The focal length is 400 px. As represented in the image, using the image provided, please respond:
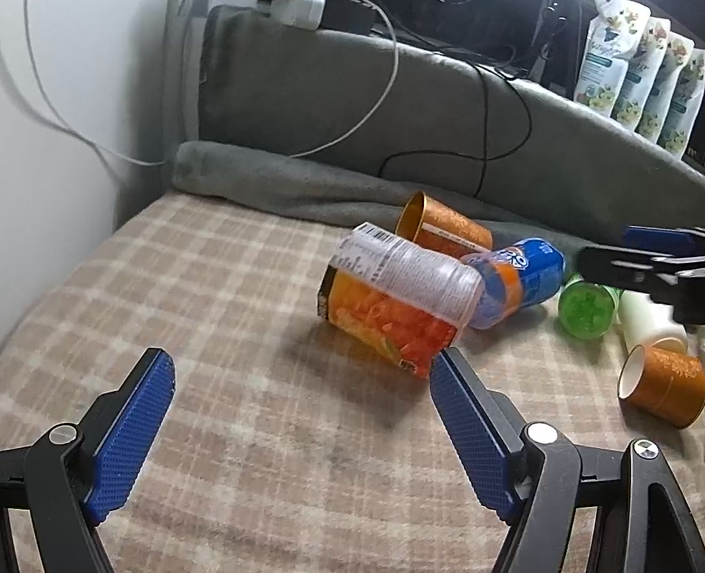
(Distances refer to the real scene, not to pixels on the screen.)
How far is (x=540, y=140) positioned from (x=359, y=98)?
0.21 m

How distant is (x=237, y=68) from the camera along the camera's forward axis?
37.6 cm

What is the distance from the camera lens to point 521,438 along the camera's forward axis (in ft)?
0.26

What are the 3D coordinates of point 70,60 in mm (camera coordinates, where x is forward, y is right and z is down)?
(231, -232, -186)

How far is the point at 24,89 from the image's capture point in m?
0.19

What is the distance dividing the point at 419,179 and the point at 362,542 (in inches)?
14.53

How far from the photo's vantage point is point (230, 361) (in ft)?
0.82

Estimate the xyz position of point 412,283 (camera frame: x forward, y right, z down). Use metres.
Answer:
(0.246, 0.037, -0.001)

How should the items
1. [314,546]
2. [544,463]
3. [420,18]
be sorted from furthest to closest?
[420,18], [314,546], [544,463]

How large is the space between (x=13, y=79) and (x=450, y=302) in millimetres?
341

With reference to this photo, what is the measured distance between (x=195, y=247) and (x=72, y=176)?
140mm

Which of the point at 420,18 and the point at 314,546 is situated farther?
the point at 420,18

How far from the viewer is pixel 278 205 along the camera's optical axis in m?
0.41

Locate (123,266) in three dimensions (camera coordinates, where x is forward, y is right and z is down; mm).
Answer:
(291, -188, -13)

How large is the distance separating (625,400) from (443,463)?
0.21 meters

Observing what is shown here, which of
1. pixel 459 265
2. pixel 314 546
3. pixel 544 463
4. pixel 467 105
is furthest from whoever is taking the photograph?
pixel 467 105

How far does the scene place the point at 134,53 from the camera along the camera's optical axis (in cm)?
31.7

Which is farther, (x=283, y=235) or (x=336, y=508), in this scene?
(x=283, y=235)

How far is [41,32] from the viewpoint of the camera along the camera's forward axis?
181 mm

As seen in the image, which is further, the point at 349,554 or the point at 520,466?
the point at 349,554

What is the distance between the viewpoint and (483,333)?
1.118 feet

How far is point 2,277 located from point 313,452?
0.27m

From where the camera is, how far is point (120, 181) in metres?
0.38
